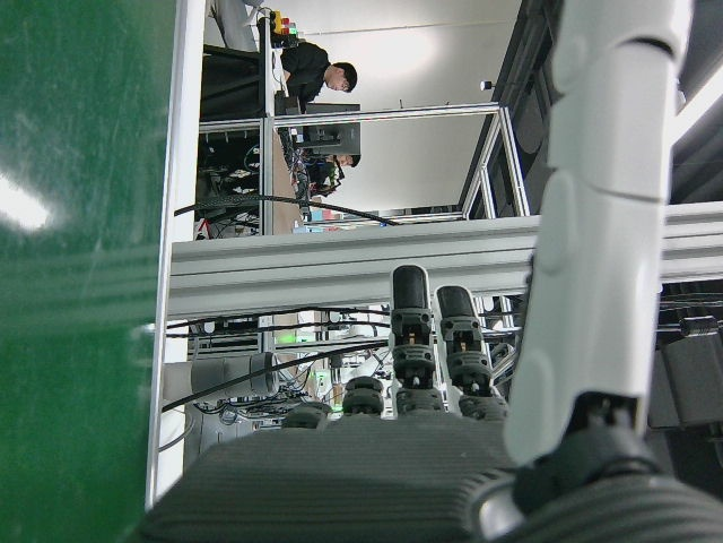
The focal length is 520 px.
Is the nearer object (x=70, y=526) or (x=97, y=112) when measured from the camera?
(x=70, y=526)

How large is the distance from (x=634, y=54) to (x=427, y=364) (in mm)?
150

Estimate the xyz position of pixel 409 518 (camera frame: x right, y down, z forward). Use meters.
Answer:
(0.006, 0.033, 0.071)

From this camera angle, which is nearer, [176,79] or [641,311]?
[641,311]

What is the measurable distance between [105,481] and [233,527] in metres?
0.176

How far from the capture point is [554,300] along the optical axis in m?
0.069

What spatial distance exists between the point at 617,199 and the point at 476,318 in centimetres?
17.0

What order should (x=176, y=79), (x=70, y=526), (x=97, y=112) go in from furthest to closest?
(x=176, y=79) > (x=97, y=112) > (x=70, y=526)

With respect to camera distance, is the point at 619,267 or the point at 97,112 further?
the point at 97,112

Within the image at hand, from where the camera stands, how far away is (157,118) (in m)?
0.299

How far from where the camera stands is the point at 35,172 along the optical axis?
0.573 feet

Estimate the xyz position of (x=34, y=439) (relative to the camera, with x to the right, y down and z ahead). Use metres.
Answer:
(-0.106, 0.053, 0.168)

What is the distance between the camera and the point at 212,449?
88 millimetres

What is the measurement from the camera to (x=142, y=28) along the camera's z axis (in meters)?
0.284

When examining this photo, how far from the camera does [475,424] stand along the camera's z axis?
9.3cm

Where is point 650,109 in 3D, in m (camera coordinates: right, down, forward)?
(0.037, -0.021, 0.067)

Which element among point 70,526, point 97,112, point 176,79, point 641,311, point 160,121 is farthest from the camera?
point 176,79

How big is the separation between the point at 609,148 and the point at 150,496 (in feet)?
0.870

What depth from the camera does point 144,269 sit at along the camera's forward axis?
0.266 m

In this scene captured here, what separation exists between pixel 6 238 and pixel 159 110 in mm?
169

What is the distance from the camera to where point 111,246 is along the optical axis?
0.230m

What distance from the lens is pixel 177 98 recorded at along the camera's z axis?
358mm

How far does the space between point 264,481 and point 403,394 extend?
0.390ft
